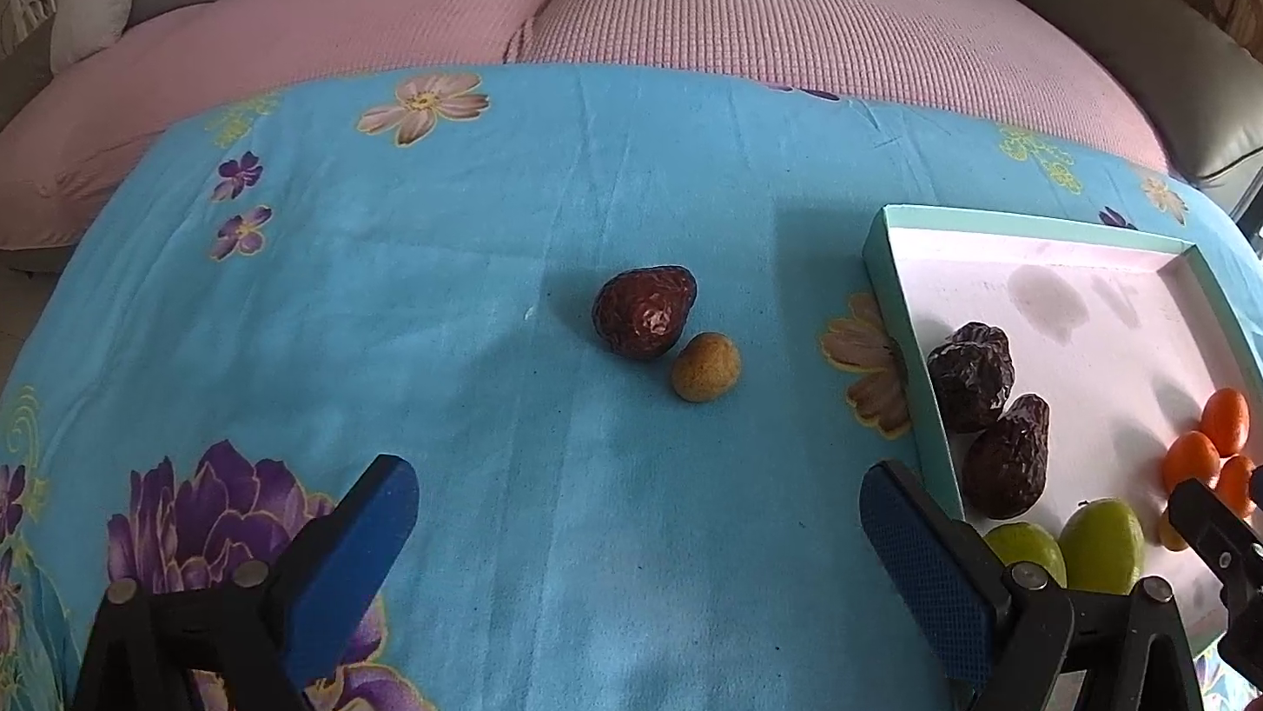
For a two-finger grasp, how wide is the small tan fruit near [704, 371]? Answer in centimetres.
Answer:
2.6 centimetres
